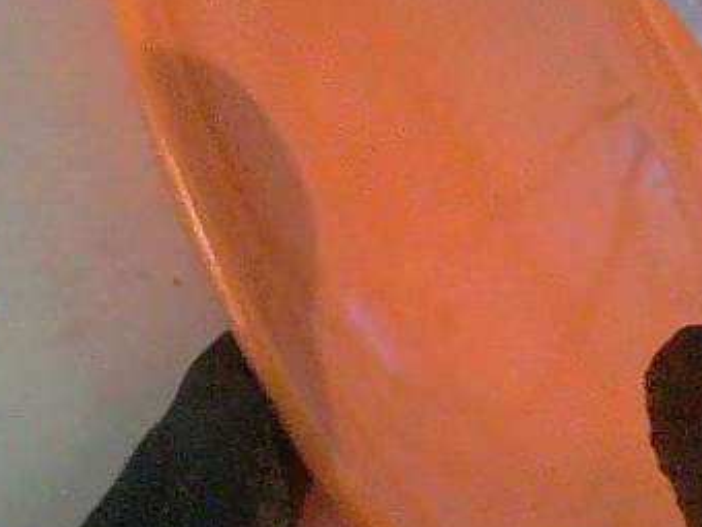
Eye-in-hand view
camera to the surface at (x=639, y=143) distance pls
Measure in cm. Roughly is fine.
~23cm

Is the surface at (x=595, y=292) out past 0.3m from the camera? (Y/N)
N

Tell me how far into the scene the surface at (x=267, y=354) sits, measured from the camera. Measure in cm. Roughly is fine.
~8cm

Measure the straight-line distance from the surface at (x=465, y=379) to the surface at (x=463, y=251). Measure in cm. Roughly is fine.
~3cm

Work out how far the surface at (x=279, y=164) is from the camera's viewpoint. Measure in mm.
~115mm

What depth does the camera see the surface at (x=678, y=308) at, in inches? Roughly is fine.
~8in

